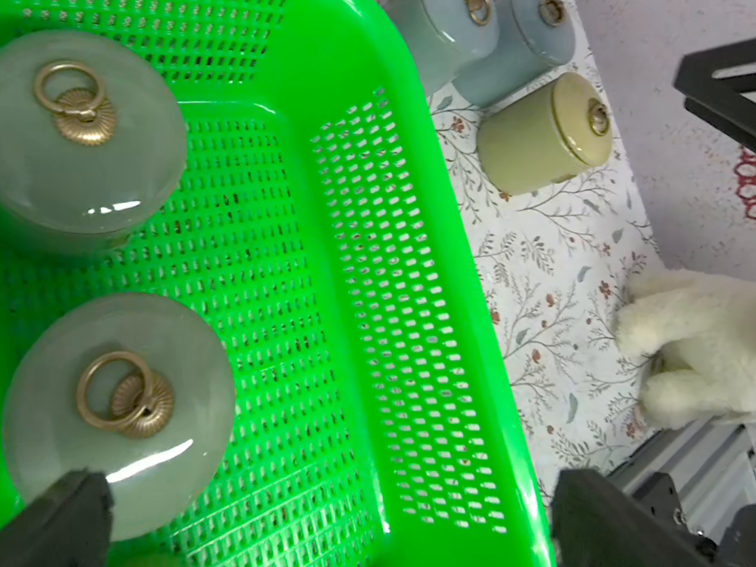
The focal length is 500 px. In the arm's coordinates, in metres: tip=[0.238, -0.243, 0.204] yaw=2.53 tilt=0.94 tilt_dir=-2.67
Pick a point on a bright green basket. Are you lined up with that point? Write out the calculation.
Bright green basket: pixel (366, 523)
Going straight down, the gripper lands at: (192, 450)
Error right in the image ≈ 0.140 m
Error up in the image ≈ -0.053 m
Image right, in the arm's axes = (cos(yaw), sin(yaw)) = (cos(2.53), sin(2.53)) = (-0.819, 0.574)
Image up, in the arm's axes = (-sin(yaw), cos(yaw)) = (-0.574, -0.819)
Move = error right × image right + error up × image up = 0.140 × (-0.819, 0.574) + (-0.053) × (-0.574, -0.819) = (-0.084, 0.124) m
Goal = tip + move = (0.238, -0.243) + (-0.084, 0.124) = (0.154, -0.119) m
Distance to move = √((-0.084)² + 0.124²) = 0.150 m
Lined up (within 0.02 m)? 0.150 ≥ 0.02, so no
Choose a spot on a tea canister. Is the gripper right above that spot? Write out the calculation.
Tea canister: pixel (71, 119)
Going straight down, the gripper lands at: (192, 450)
Error right in the image ≈ -0.055 m
Error up in the image ≈ 0.106 m
Image right, in the arm's axes = (cos(yaw), sin(yaw)) = (cos(2.53), sin(2.53)) = (-0.819, 0.574)
Image up, in the arm's axes = (-sin(yaw), cos(yaw)) = (-0.574, -0.819)
Move = error right × image right + error up × image up = -0.055 × (-0.819, 0.574) + 0.106 × (-0.574, -0.819) = (-0.016, -0.118) m
Goal = tip + move = (0.238, -0.243) + (-0.016, -0.118) = (0.222, -0.361) m
Distance to move = √((-0.016)² + (-0.118)²) = 0.119 m
Lined up (within 0.02 m)? 0.119 ≥ 0.02, so no
